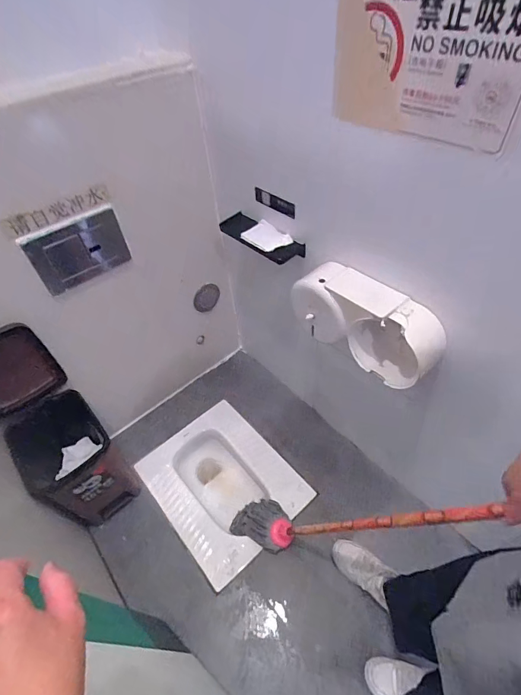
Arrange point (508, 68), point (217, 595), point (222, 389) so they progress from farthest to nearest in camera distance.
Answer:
point (222, 389), point (217, 595), point (508, 68)

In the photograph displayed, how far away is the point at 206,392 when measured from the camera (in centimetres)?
143.2

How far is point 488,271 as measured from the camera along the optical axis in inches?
31.11

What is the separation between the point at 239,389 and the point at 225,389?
55 millimetres

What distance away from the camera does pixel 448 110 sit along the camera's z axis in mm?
501

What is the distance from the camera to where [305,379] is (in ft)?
4.351

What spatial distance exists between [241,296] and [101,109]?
653mm

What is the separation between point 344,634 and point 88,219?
1.232 meters

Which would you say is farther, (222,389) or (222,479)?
(222,389)

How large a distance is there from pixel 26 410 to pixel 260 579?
81.0cm

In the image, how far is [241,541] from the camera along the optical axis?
108.3 cm

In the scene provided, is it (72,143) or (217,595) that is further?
(217,595)

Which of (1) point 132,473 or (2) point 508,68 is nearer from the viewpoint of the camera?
(2) point 508,68

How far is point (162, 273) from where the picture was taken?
3.951 ft

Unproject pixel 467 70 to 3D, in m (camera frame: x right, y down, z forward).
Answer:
(0.267, -0.357, 0.463)

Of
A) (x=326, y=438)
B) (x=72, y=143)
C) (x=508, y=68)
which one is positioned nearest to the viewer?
(x=508, y=68)

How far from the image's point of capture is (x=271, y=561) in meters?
1.044

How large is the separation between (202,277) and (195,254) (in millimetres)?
90

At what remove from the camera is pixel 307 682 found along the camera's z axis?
0.881 m

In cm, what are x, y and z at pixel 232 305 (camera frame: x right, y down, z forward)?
(-10.1, -15.2, 130.8)

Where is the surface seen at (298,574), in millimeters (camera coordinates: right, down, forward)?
(109, 647, 1025)

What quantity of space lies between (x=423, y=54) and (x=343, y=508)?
3.678 ft

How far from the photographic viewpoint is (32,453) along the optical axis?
101.9 cm
